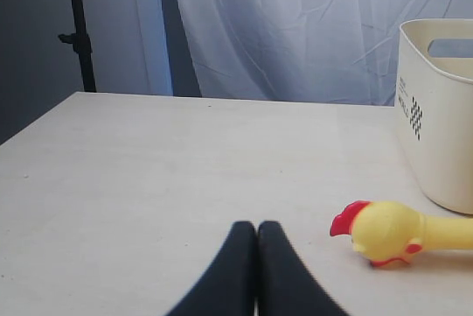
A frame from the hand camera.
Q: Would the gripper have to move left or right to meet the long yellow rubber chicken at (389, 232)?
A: right
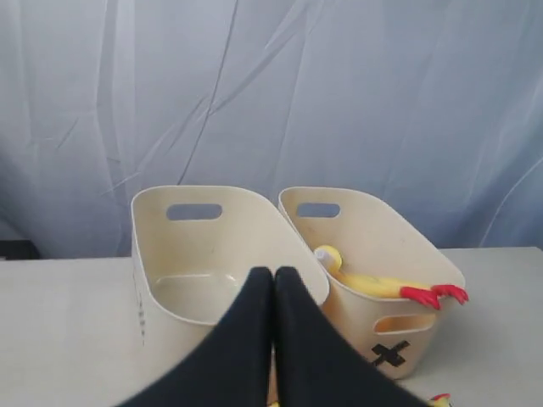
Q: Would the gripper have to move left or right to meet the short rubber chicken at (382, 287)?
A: right
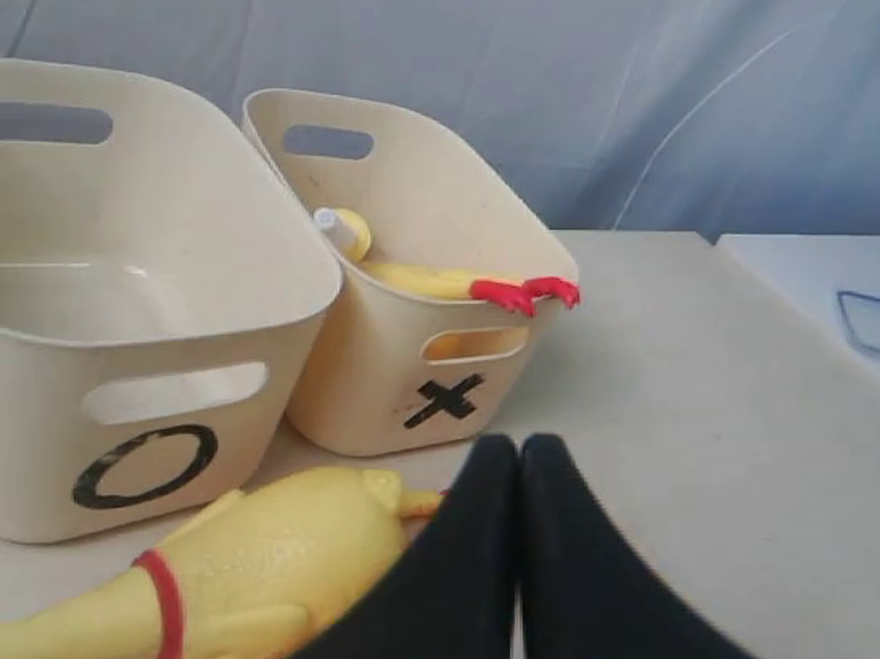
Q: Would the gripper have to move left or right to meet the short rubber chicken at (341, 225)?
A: left
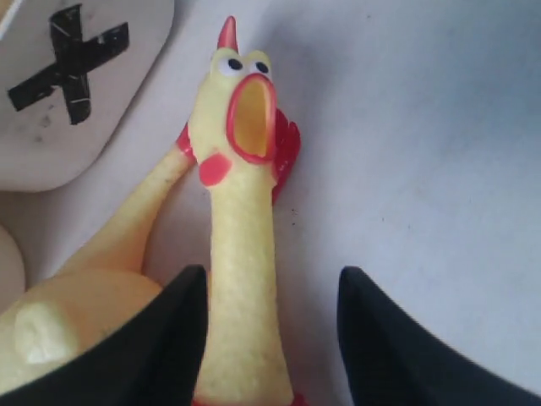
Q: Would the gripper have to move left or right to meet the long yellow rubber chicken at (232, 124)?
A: left
